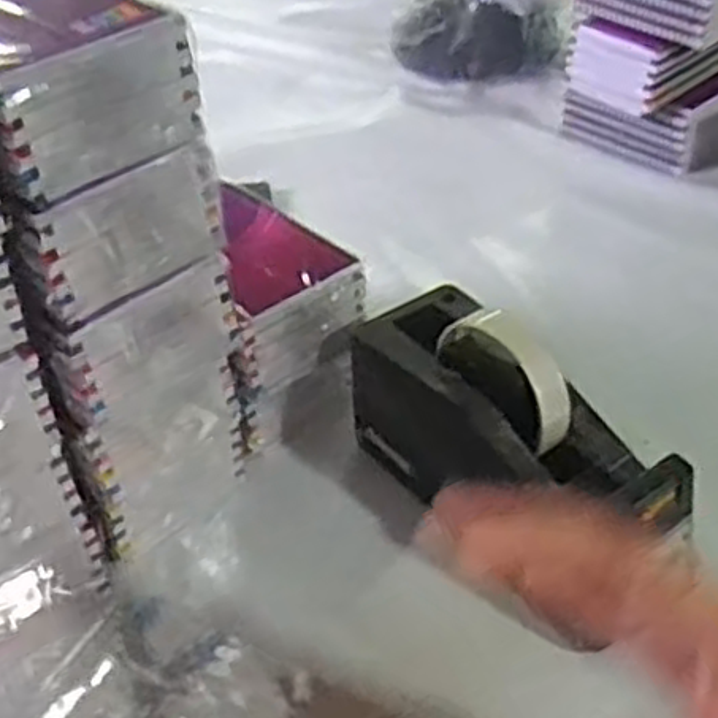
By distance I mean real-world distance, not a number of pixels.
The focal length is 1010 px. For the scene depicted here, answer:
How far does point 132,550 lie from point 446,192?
0.411m

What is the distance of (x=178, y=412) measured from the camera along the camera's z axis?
20.73 inches

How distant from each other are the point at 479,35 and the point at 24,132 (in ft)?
2.085

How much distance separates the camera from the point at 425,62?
961 millimetres

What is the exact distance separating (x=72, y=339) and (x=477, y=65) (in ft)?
2.049

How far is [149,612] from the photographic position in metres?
0.530

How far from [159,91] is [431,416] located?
21.6 centimetres

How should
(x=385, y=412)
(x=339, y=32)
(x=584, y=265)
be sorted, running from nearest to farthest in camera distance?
(x=385, y=412) < (x=584, y=265) < (x=339, y=32)

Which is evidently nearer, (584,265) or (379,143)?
(584,265)

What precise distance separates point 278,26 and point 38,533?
76.0 centimetres

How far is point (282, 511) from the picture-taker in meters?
0.580

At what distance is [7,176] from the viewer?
393 millimetres

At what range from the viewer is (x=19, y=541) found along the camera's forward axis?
1.592 feet

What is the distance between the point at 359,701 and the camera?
0.484 m

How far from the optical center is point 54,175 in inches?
16.02

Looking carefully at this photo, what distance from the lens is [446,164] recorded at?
0.844 meters

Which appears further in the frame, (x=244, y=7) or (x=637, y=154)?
(x=244, y=7)

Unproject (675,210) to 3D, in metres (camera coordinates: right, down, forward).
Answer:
(0.258, -0.121, 0.802)

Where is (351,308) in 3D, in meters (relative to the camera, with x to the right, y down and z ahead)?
(-0.004, -0.030, 0.590)

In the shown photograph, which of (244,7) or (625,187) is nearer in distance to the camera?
(625,187)

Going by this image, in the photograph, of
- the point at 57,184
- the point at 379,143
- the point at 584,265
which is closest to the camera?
the point at 57,184

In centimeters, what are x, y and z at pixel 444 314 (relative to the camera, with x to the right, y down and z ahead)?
(5.0, -2.6, 57.4)

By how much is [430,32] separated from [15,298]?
2.038 feet
